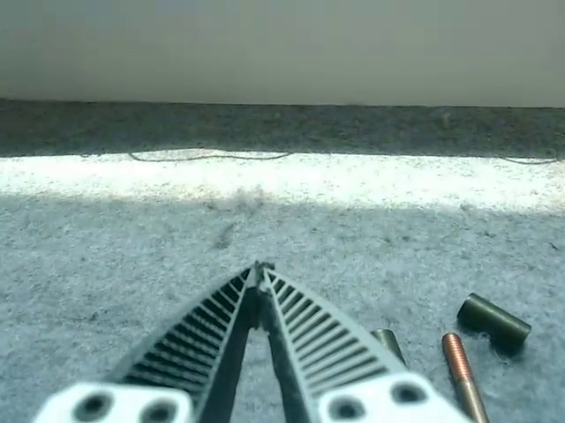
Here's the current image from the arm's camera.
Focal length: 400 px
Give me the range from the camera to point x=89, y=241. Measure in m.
0.295 m from the camera.
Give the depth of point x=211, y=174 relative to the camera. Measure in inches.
Approximately 14.0 in.
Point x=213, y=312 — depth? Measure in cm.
I'd say 10.8 cm.
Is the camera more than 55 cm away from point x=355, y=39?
No
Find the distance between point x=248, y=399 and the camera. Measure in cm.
20.4 cm.
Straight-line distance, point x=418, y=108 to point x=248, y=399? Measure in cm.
Just about 35.5 cm.
